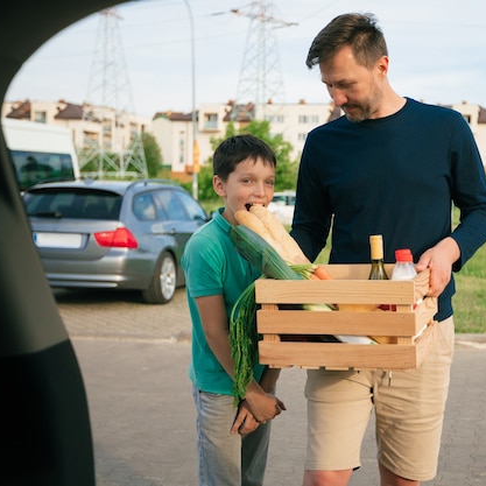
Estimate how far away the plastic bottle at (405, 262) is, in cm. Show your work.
Edge pixels: (404, 248), (404, 280)
Actual size ≈ 10.9 cm
Size in pixels = 280 - 248 = 32 px
Focal length ≈ 940 px
Depth = focal length · actual size / size in pixels = 940 · 10.9 / 32 = 320.2 cm
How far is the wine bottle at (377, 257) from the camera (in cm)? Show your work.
Edge pixels: (378, 234), (378, 280)
Actual size ≈ 16.4 cm
Size in pixels = 280 - 234 = 46 px
Depth = focal length · actual size / size in pixels = 940 · 16.4 / 46 = 335.1 cm
